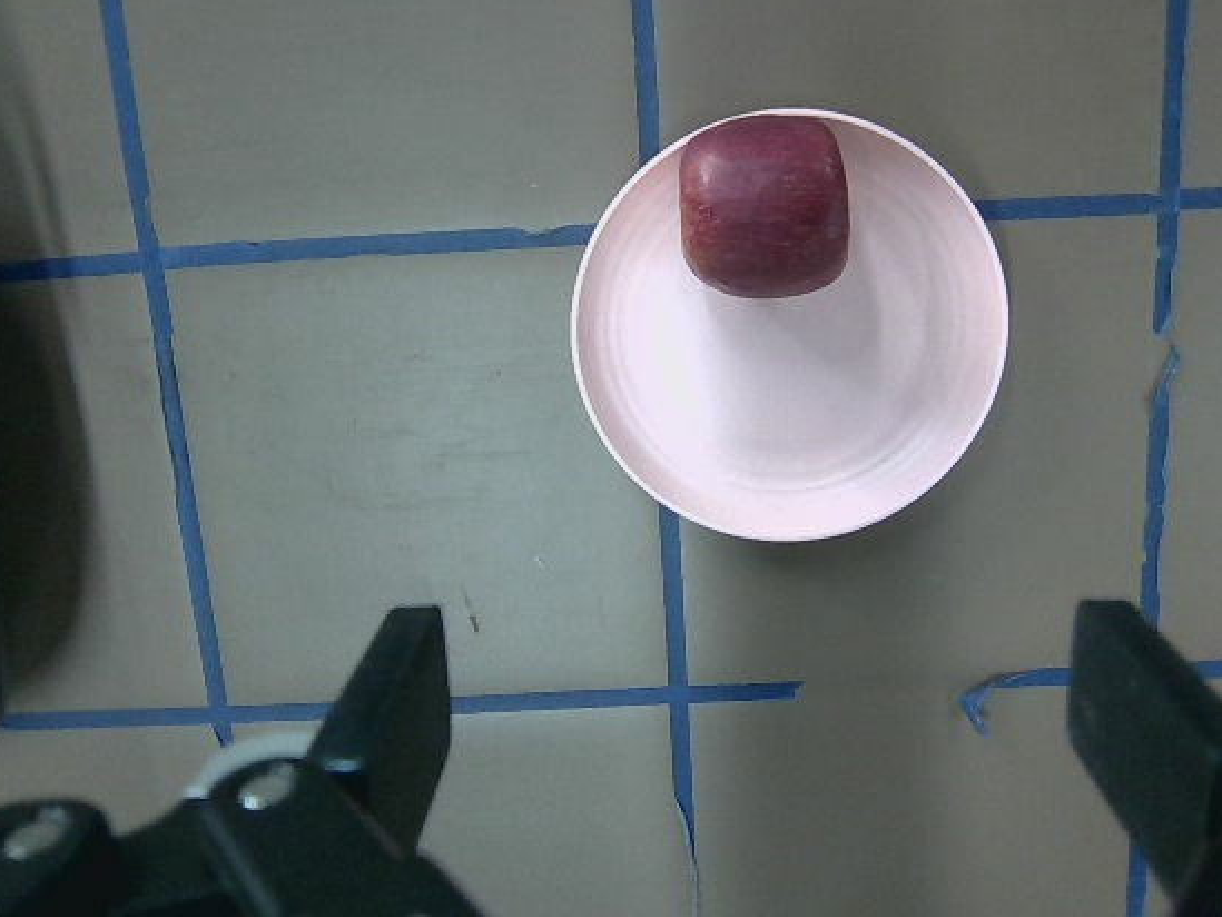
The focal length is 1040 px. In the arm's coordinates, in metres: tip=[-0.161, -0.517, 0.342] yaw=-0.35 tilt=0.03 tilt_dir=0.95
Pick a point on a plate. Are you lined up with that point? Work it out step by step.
Plate: pixel (780, 417)
Where the gripper would land: (716, 335)
Error right in the picture ≈ 0.031 m
Error up in the picture ≈ -0.040 m
Picture right, in the arm's axes = (cos(yaw), sin(yaw)) = (cos(-0.35), sin(-0.35)) = (0.939, -0.343)
Picture up, in the arm's axes = (-sin(yaw), cos(yaw)) = (0.343, 0.939)
Move = error right * picture right + error up * picture up = 0.031 * (0.939, -0.343) + (-0.040) * (0.343, 0.939) = (0.015, -0.048) m
New position = tip + move = (-0.161, -0.517) + (0.015, -0.048) = (-0.146, -0.565) m
Length of the move = sqrt(0.015^2 + (-0.048)^2) = 0.050 m
Lined up (within 0.02 m)? 0.050 >= 0.02, so no
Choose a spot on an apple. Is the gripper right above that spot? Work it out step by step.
Apple: pixel (764, 205)
Where the gripper would land: (716, 335)
Error right in the picture ≈ 0.018 m
Error up in the picture ≈ 0.061 m
Picture right, in the arm's axes = (cos(yaw), sin(yaw)) = (cos(-0.35), sin(-0.35)) = (0.939, -0.343)
Picture up, in the arm's axes = (-sin(yaw), cos(yaw)) = (0.343, 0.939)
Move = error right * picture right + error up * picture up = 0.018 * (0.939, -0.343) + 0.061 * (0.343, 0.939) = (0.038, 0.051) m
New position = tip + move = (-0.161, -0.517) + (0.038, 0.051) = (-0.123, -0.466) m
Length of the move = sqrt(0.038^2 + 0.051^2) = 0.064 m
Lined up (within 0.02 m)? 0.064 >= 0.02, so no
